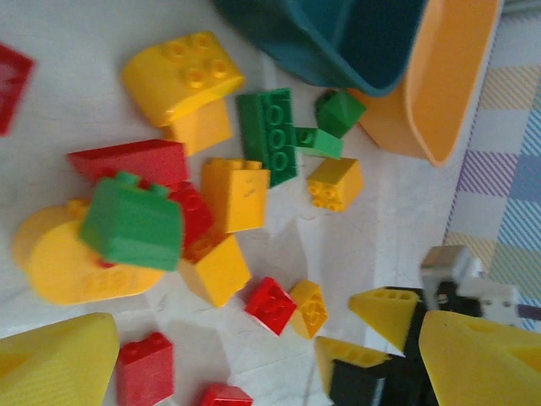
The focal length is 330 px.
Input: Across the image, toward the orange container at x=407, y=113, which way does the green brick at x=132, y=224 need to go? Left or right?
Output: Right
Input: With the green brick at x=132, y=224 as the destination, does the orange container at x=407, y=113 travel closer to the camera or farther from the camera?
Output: Closer
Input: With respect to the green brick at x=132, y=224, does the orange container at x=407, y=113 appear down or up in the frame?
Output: Up
